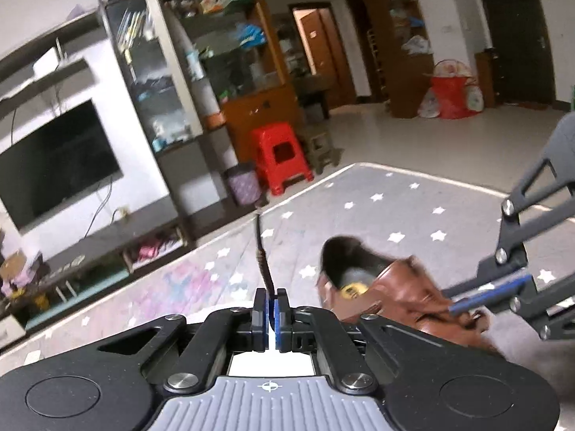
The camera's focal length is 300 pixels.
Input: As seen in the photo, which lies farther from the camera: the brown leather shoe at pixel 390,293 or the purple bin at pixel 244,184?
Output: purple bin
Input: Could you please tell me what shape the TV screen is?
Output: Rectangular
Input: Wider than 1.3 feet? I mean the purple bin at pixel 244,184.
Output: No.
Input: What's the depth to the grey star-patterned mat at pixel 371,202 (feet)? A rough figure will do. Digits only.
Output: 2
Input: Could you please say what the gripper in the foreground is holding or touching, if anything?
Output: It appears to be holding a thin, dark, cord-like item upright between its fingertips.
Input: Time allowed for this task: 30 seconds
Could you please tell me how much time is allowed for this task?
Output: 30 seconds
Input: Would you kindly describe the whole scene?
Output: This is a tilted view of a home interior, with a TV and shelving along the left wall and wooden cabinets and doorways further back. A grey surface patterned with white stars fills the middle, with a brown leather item resting on it. A black gripper is in the foreground, and another black mechanical arm reaches in from the right.
